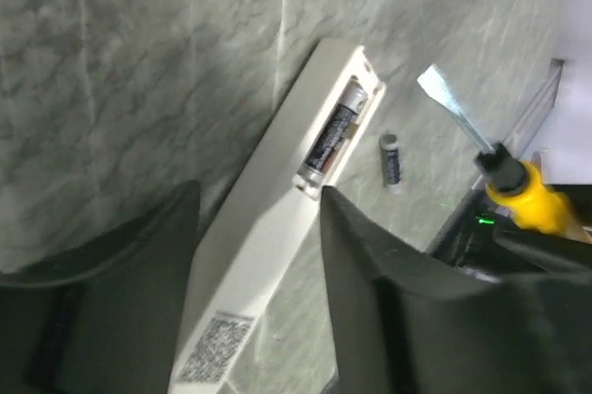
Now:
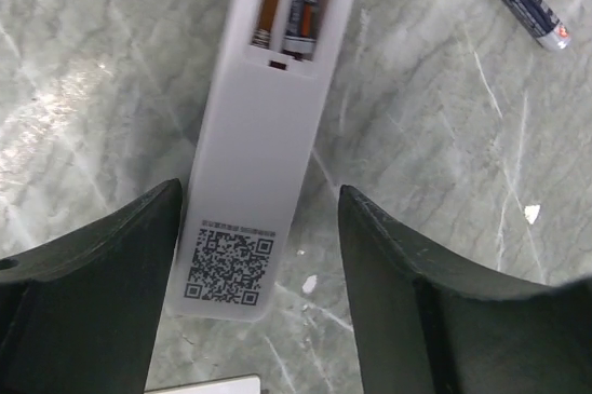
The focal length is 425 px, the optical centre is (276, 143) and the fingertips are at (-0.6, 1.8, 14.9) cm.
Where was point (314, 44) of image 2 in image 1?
[323, 178]
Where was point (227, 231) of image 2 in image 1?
[227, 319]
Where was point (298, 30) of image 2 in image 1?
[320, 166]
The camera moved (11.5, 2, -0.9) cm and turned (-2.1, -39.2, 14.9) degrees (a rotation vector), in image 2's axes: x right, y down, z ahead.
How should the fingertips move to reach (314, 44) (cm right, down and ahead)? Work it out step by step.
In image 1: (323, 178)
Lens distortion: small
With the camera's turn undone = (323, 178) rotated by (2.1, 39.2, -14.9) degrees = (714, 104)
Disparity in x = 714 - 314 = 400 px
Pixels from centre = 714 - 276 = 438 px
Depth = (focal length * move right - pixels from centre * move ahead) / disparity = (425 * 11.5 - 438 * (-0.9)) / 400 = (4887.5 - (-394.2)) / 400 = 5281.7 / 400 = 13.2 cm
Right of the camera = (x - centre x) * depth / focal length = (314 - 276) * 13.2 / 425 = 1.2 cm
Down from the camera = (y - centre y) * depth / focal length = (44 - 143) * 13.2 / 425 = -3.1 cm
Offset = (right, down, depth) - fingertips = (1.2, -3.1, 13.2) - (-0.6, 1.8, 14.9) = (1.8, -4.9, -1.7) cm
Between the fingers? no
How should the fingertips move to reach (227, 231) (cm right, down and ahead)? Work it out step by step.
In image 1: (227, 319)
Lens distortion: small
With the camera's turn undone = (227, 319) rotated by (2.1, 39.2, -14.9) degrees = (604, 301)
Disparity in x = 604 - 227 = 377 px
Pixels from centre = 604 - 276 = 328 px
Depth = (focal length * move right - pixels from centre * move ahead) / disparity = (425 * 11.5 - 328 * (-0.9)) / 377 = (4887.5 - (-295.2)) / 377 = 5182.7 / 377 = 13.7 cm
Right of the camera = (x - centre x) * depth / focal length = (227 - 276) * 13.7 / 425 = -1.6 cm
Down from the camera = (y - centre y) * depth / focal length = (231 - 143) * 13.7 / 425 = 2.8 cm
Offset = (right, down, depth) - fingertips = (-1.6, 2.8, 13.7) - (-0.6, 1.8, 14.9) = (-1.0, 1.0, -1.2) cm
Between the fingers? yes
